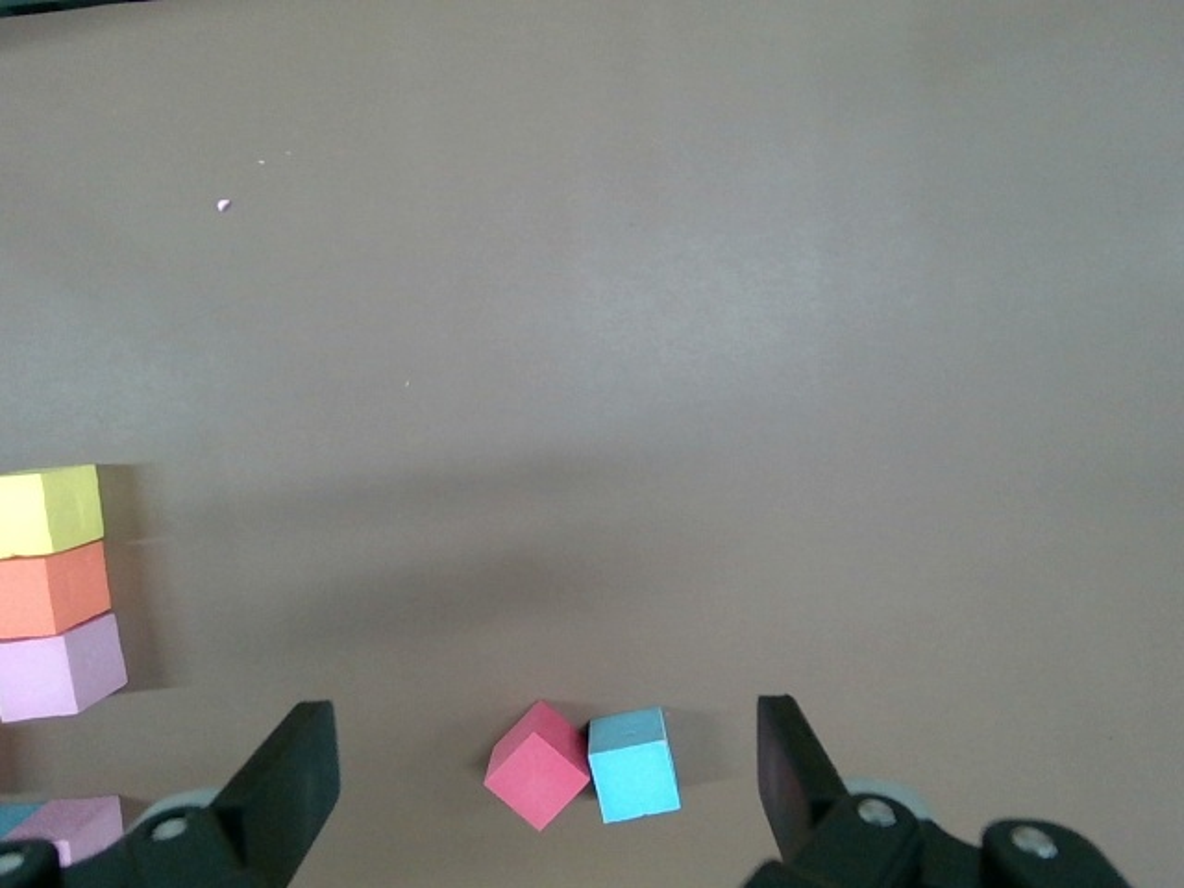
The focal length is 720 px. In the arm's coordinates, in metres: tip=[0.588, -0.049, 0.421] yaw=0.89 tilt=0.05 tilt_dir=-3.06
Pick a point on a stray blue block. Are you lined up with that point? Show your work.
Stray blue block: pixel (635, 766)
Spot straight below the gripper: (595, 476)
Offset right in the image: about 0.029 m
Offset up in the image: about -0.221 m
Image right, in the arm's axes = (cos(yaw), sin(yaw)) = (cos(0.89), sin(0.89)) = (0.629, 0.777)
Image up, in the arm's axes = (-sin(yaw), cos(yaw)) = (-0.777, 0.629)
Move = offset right * image right + offset up * image up = 0.029 * (0.629, 0.777) + (-0.221) * (-0.777, 0.629) = (0.190, -0.116) m
Target = tip + move = (0.588, -0.049) + (0.190, -0.116) = (0.778, -0.165) m
Distance to move = sqrt(0.190^2 + (-0.116)^2) = 0.223 m
Lined up (within 0.02 m)? 0.223 >= 0.02, so no
